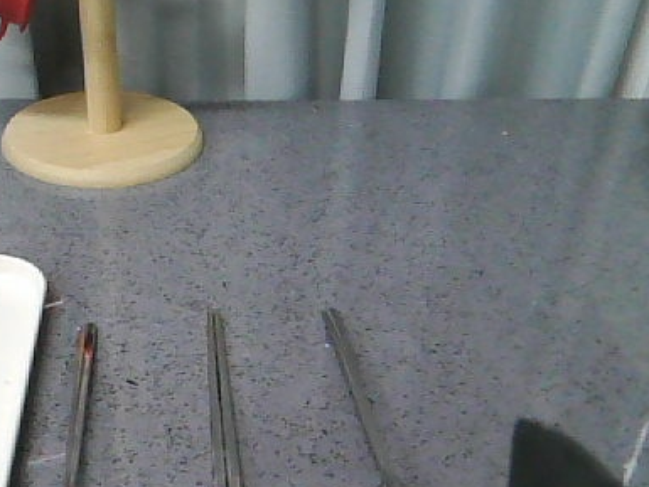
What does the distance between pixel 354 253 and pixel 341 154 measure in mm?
142

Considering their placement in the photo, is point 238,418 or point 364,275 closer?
point 238,418

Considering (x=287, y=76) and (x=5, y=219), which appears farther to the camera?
(x=287, y=76)

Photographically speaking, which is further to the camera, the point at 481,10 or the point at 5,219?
the point at 481,10

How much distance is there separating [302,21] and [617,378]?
15.77 inches

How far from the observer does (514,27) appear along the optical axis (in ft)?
2.496

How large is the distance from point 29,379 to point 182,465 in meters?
0.096

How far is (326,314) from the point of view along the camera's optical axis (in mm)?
467

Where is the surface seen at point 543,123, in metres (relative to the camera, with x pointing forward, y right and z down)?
(0.727, 0.181, -0.099)

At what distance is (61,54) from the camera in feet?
2.279

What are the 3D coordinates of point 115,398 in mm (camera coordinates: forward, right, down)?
(396, -102, 76)

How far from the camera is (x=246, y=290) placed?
0.483m

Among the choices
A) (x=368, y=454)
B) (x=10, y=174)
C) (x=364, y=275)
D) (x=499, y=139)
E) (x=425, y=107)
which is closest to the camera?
(x=368, y=454)

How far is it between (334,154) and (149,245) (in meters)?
0.191

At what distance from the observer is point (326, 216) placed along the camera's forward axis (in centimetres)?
56.4

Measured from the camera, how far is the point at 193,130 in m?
0.631

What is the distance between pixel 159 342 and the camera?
0.435 m

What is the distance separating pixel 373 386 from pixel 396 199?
20.0 cm

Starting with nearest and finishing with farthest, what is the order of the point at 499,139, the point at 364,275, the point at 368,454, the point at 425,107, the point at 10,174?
the point at 368,454
the point at 364,275
the point at 10,174
the point at 499,139
the point at 425,107

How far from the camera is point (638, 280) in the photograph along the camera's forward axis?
1.742ft

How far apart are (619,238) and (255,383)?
28.6 cm

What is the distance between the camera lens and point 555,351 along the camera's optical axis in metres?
0.462

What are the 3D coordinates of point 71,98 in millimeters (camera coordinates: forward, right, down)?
(662, -204, -117)
